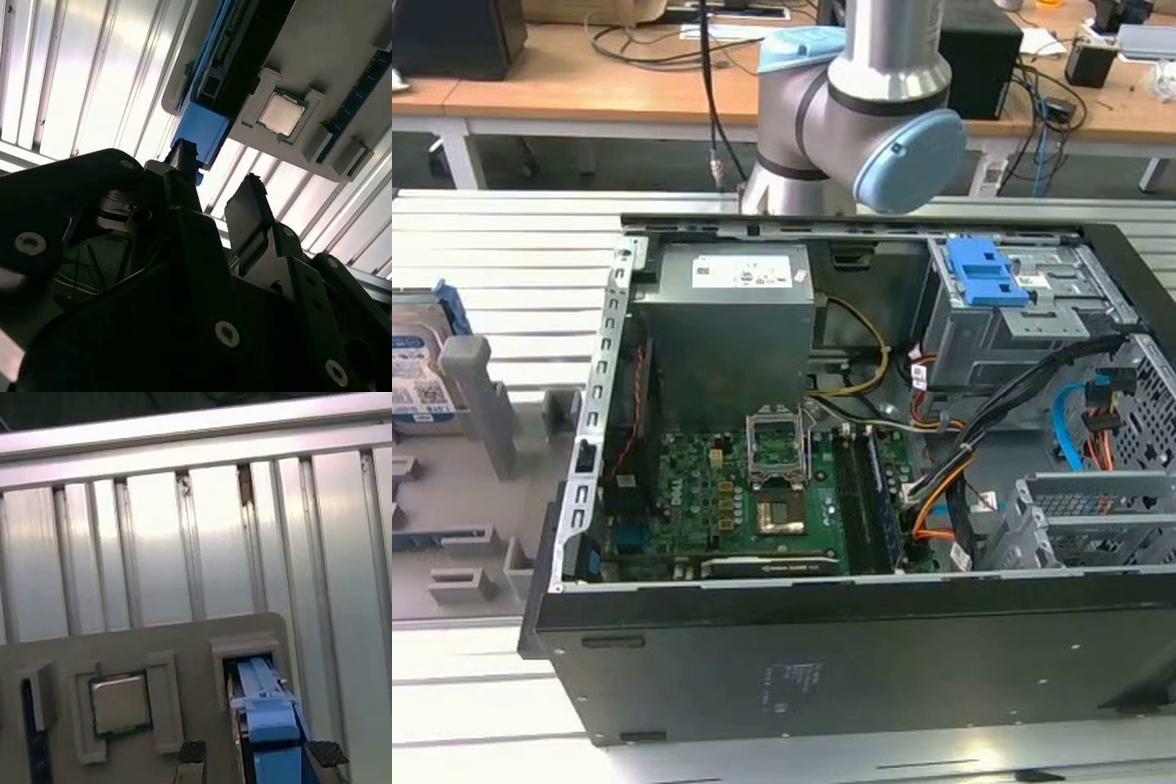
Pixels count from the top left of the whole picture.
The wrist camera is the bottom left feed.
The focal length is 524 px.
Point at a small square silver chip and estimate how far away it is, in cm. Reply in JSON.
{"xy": [120, 704], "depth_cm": 31.4}
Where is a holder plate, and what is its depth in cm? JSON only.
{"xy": [136, 644], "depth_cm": 32.4}
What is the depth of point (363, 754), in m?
0.33
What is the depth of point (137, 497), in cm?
33.5
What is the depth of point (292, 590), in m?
0.34
